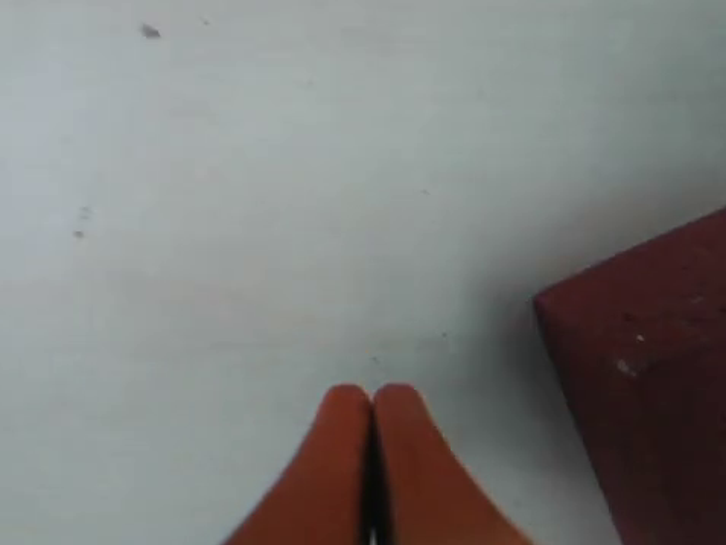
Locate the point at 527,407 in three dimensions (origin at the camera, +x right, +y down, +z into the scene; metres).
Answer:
(0.040, 0.033, 0.186)

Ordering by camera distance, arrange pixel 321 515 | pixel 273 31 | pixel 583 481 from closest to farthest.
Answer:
pixel 321 515
pixel 273 31
pixel 583 481

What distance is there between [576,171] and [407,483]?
0.108 metres

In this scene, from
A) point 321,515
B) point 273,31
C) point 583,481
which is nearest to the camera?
point 321,515

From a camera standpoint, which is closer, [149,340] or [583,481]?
[149,340]

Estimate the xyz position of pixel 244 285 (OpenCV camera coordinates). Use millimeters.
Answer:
(-27, 3, 169)

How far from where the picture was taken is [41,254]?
162 millimetres

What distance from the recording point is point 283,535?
0.077 metres

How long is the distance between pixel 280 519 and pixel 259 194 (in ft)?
0.316

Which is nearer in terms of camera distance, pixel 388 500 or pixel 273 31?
pixel 388 500

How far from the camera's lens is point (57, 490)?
0.174m

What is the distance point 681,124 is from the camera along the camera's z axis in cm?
17.5

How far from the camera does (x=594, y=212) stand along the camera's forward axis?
0.177 meters

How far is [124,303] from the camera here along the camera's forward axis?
16.6 centimetres

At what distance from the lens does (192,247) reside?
0.166 meters

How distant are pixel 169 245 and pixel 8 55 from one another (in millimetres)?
50

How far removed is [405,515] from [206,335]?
0.099m

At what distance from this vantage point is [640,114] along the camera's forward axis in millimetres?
173

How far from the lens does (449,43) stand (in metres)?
0.163

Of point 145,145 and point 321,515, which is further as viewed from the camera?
point 145,145

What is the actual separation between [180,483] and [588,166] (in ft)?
0.395

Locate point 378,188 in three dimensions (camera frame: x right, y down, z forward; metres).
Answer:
(0.003, -0.019, 0.168)

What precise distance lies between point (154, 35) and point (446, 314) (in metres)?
0.089
